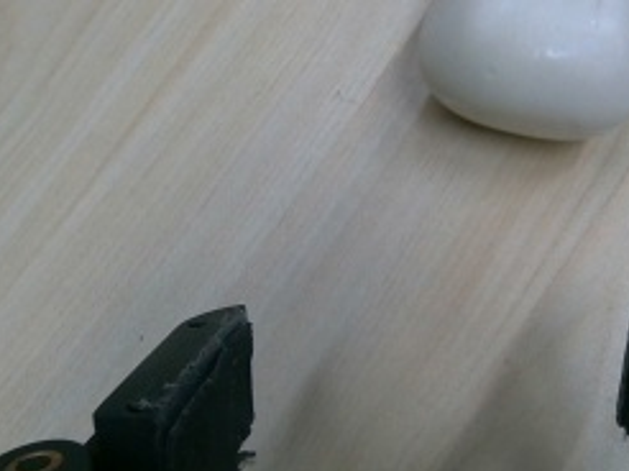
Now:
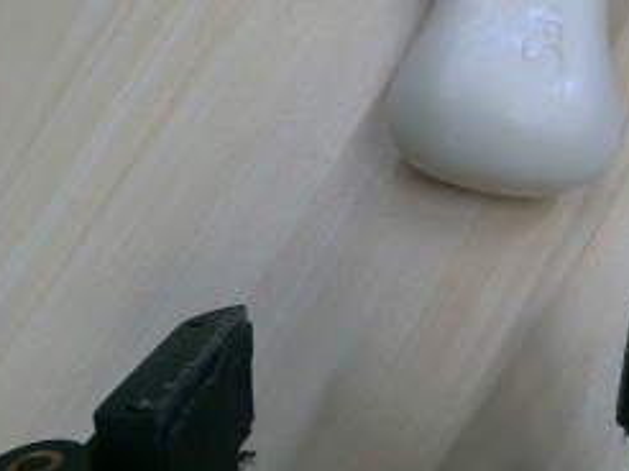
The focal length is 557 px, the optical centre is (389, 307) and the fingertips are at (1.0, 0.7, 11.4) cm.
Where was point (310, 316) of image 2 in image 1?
[331, 253]
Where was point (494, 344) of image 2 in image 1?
[515, 289]
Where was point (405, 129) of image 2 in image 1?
[437, 62]
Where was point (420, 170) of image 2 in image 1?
[448, 108]
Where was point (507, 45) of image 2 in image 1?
out of view
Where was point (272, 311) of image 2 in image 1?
[292, 246]
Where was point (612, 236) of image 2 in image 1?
out of view
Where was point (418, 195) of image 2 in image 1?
[443, 138]
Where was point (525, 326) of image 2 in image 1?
[548, 270]
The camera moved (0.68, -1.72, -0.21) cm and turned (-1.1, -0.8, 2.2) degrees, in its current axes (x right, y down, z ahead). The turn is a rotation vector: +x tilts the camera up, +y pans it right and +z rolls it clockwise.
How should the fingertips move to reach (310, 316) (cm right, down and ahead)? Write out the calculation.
Match in image 1: (331, 253)
Lens distortion: small
Without the rotation = (331, 253) rotated by (1.1, 0.8, -2.2) degrees = (337, 244)
Shift in y = 244 - 316 = -72 px
Pixels from centre = 244 - 307 = -63 px
Depth = (focal length * move down - pixels from centre * move ahead) / shift = (557 * (-1.72) - (-63) * (-0.21)) / (-72) = (-958.04 - 13.23) / (-72) = -971.27 / (-72) = 13.5 cm
Right of the camera = (x - centre x) * depth / focal length = (310 - 389) * 13.5 / 557 = -1.9 cm
Down from the camera = (y - centre y) * depth / focal length = (316 - 307) * 13.5 / 557 = 0.2 cm
From the fingertips = (right, down, depth) - fingertips = (-1.9, 0.2, 13.5) - (1.0, 0.7, 11.4) = (-2.9, -0.5, 2.1) cm
Between the fingers? no
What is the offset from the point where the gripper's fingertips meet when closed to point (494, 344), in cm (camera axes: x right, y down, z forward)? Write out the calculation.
Match in image 1: (515, 289)
Lens distortion: small
Without the rotation = (515, 289) rotated by (1.1, 0.8, -2.2) degrees = (522, 273)
Shift in y = 273 - 344 = -71 px
Pixels from centre = 273 - 307 = -34 px
Depth = (focal length * move down - pixels from centre * move ahead) / shift = (557 * (-1.72) - (-34) * (-0.21)) / (-71) = (-958.04 - 7.14) / (-71) = -965.18 / (-71) = 13.6 cm
Right of the camera = (x - centre x) * depth / focal length = (494 - 389) * 13.6 / 557 = 2.6 cm
Down from the camera = (y - centre y) * depth / focal length = (344 - 307) * 13.6 / 557 = 0.9 cm
From the fingertips = (right, down, depth) - fingertips = (2.6, 0.9, 13.6) - (1.0, 0.7, 11.4) = (1.6, 0.2, 2.2) cm
Between the fingers? no
